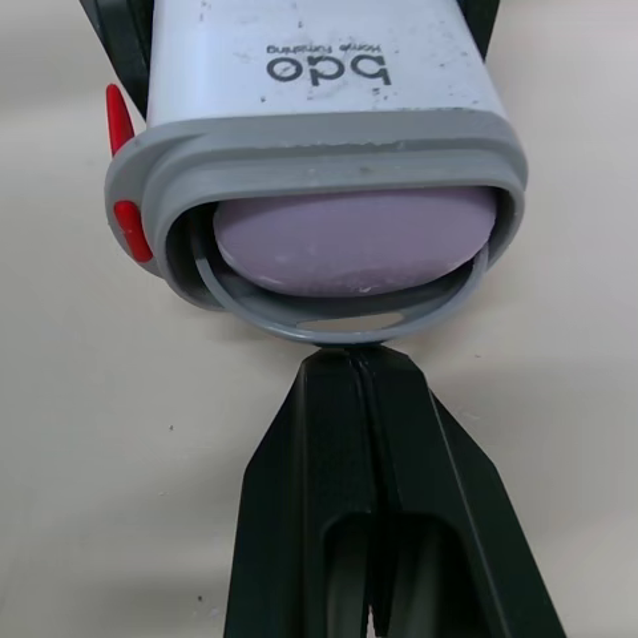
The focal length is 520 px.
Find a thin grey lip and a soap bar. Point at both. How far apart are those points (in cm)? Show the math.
Thin grey lip: pixel (338, 315), depth: about 8.6 cm
Soap bar: pixel (351, 241), depth: about 7.8 cm
Difference in the image plane: about 1.1 cm
Depth difference = 8.6 - 7.8 = 0.8 cm
Total distance = sqrt(difference in the image plane^2 + depth difference^2) = sqrt(1.1^2 + 0.8^2) = 1.4 cm
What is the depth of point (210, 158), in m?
0.075
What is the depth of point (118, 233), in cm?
8.8
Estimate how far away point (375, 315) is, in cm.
8.6
